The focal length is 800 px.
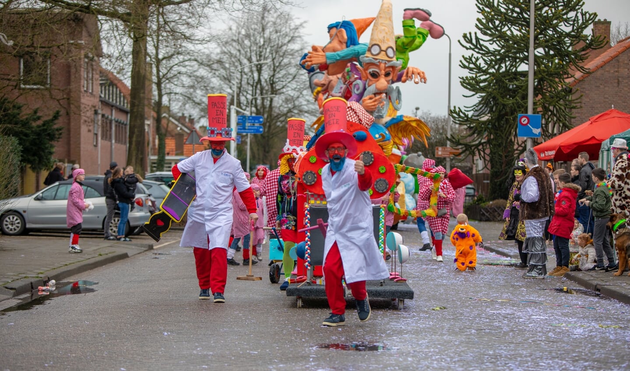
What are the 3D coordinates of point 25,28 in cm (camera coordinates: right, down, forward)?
(-687, -373, 1891)

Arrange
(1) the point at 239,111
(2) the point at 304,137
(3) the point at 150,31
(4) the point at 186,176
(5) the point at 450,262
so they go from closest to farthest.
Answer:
(4) the point at 186,176, (2) the point at 304,137, (5) the point at 450,262, (3) the point at 150,31, (1) the point at 239,111

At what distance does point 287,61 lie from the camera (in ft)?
188

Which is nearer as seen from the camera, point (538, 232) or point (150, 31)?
point (538, 232)

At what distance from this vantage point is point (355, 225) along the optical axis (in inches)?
305

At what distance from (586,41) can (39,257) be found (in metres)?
19.9

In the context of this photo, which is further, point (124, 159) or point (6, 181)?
point (124, 159)

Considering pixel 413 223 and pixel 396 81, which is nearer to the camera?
pixel 396 81

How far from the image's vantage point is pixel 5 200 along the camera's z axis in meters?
15.7

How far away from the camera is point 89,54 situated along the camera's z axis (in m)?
21.3

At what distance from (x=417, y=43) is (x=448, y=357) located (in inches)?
524

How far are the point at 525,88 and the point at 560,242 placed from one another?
15612mm

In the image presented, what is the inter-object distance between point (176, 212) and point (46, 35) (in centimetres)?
1226

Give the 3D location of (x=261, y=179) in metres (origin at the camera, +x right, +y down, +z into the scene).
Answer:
(-0.99, -0.11, 14.76)

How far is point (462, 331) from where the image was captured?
7371 millimetres

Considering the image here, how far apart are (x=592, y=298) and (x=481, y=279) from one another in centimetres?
237

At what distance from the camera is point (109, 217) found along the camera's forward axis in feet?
62.7

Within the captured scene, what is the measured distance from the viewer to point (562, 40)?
89.7 feet

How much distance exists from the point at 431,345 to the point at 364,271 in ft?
4.06

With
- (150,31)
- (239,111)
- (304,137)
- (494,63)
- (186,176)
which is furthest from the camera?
(239,111)

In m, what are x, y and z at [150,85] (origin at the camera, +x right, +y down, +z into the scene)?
(-10.61, -6.43, 51.41)

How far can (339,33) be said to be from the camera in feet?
59.8

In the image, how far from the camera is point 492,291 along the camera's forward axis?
35.0 ft
